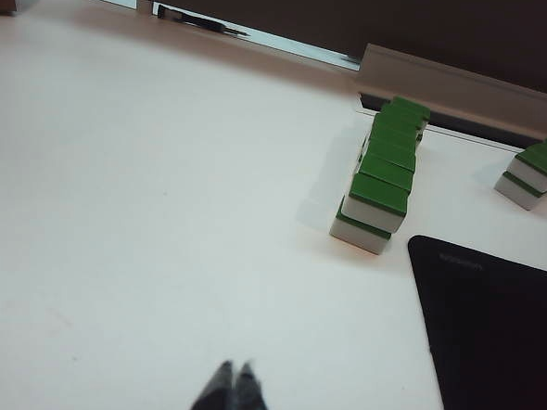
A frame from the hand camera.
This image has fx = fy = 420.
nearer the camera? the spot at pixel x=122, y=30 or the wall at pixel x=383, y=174 The wall at pixel x=383, y=174
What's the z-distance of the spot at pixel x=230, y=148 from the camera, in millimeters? 394 millimeters
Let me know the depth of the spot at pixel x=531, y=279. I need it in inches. 14 inches
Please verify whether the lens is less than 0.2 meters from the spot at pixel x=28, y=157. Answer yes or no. No
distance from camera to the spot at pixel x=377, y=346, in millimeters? 257 millimeters
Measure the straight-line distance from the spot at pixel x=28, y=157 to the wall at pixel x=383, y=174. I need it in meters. 0.27 meters
